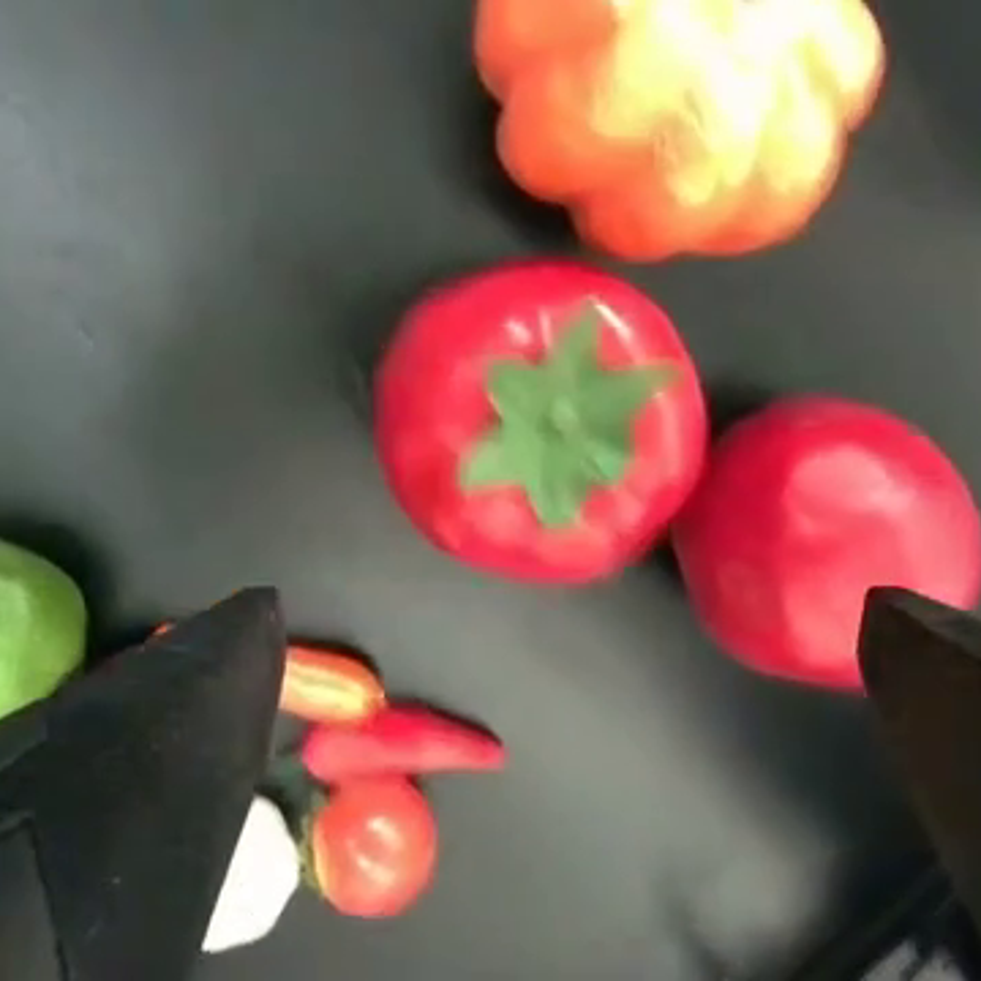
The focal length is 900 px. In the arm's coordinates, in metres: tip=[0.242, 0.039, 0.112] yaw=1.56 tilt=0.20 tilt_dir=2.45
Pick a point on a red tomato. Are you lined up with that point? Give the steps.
Red tomato: at (543, 431)
Spot straight below the gripper: (520, 514)
Offset right in the image ~ 0.004 m
Offset up in the image ~ 0.016 m
Image right, in the arm's axes = (cos(yaw), sin(yaw)) = (cos(1.56), sin(1.56)) = (0.011, 1.000)
Image up, in the arm's axes = (-sin(yaw), cos(yaw)) = (-1.000, 0.011)
Move = offset right * image right + offset up * image up = 0.004 * (0.011, 1.000) + 0.016 * (-1.000, 0.011) = (-0.016, 0.004) m
Target = tip + move = (0.242, 0.039) + (-0.016, 0.004) = (0.226, 0.043) m
Distance to move = sqrt((-0.016)**2 + 0.004**2) = 0.016 m
Lined up (within 0.02 m)? 0.016 < 0.02, so yes
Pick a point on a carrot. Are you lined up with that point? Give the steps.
Carrot: at (331, 693)
Spot straight below the gripper: (520, 514)
Offset right in the image ~ -0.041 m
Offset up in the image ~ -0.055 m
Image right, in the arm's axes = (cos(yaw), sin(yaw)) = (cos(1.56), sin(1.56)) = (0.011, 1.000)
Image up, in the arm's axes = (-sin(yaw), cos(yaw)) = (-1.000, 0.011)
Move = offset right * image right + offset up * image up = -0.041 * (0.011, 1.000) + (-0.055) * (-1.000, 0.011) = (0.055, -0.042) m
Target = tip + move = (0.242, 0.039) + (0.055, -0.042) = (0.297, -0.003) m
Distance to move = sqrt(0.055**2 + (-0.042)**2) = 0.069 m
Lined up (within 0.02 m)? 0.069 >= 0.02, so no
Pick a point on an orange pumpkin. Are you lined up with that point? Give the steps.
Orange pumpkin: at (688, 104)
Spot straight below the gripper: (520, 514)
Offset right in the image ~ 0.030 m
Offset up in the image ~ 0.076 m
Image right, in the arm's axes = (cos(yaw), sin(yaw)) = (cos(1.56), sin(1.56)) = (0.011, 1.000)
Image up, in the arm's axes = (-sin(yaw), cos(yaw)) = (-1.000, 0.011)
Move = offset right * image right + offset up * image up = 0.030 * (0.011, 1.000) + 0.076 * (-1.000, 0.011) = (-0.076, 0.031) m
Target = tip + move = (0.242, 0.039) + (-0.076, 0.031) = (0.166, 0.070) m
Distance to move = sqrt((-0.076)**2 + 0.031**2) = 0.082 m
Lined up (within 0.02 m)? 0.082 >= 0.02, so no
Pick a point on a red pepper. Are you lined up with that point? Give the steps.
Red pepper: at (401, 745)
Spot straight below the gripper: (520, 514)
Offset right in the image ~ -0.024 m
Offset up in the image ~ -0.071 m
Image right, in the arm's axes = (cos(yaw), sin(yaw)) = (cos(1.56), sin(1.56)) = (0.011, 1.000)
Image up, in the arm's axes = (-sin(yaw), cos(yaw)) = (-1.000, 0.011)
Move = offset right * image right + offset up * image up = -0.024 * (0.011, 1.000) + (-0.071) * (-1.000, 0.011) = (0.071, -0.025) m
Target = tip + move = (0.242, 0.039) + (0.071, -0.025) = (0.313, 0.014) m
Distance to move = sqrt(0.071**2 + (-0.025)**2) = 0.075 m
Lined up (within 0.02 m)? 0.075 >= 0.02, so no
